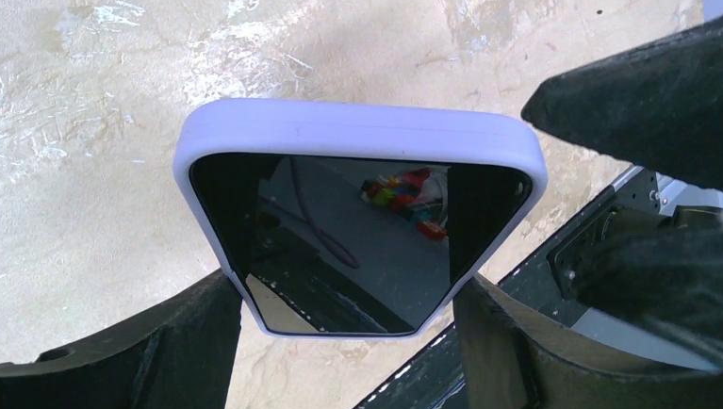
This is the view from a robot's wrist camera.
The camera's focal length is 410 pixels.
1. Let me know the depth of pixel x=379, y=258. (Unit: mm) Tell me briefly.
Close to 110 millimetres.
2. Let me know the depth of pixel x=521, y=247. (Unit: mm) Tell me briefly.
Close to 426 millimetres.
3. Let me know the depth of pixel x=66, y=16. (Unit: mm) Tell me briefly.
Close to 220 millimetres.
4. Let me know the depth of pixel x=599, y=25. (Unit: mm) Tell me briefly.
Close to 418 millimetres.
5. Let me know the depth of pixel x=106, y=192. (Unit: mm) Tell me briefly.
Close to 244 millimetres.
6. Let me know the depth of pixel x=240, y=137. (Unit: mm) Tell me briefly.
Close to 70 millimetres.
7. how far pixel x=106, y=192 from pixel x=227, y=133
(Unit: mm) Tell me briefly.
That's roughly 216 millimetres.
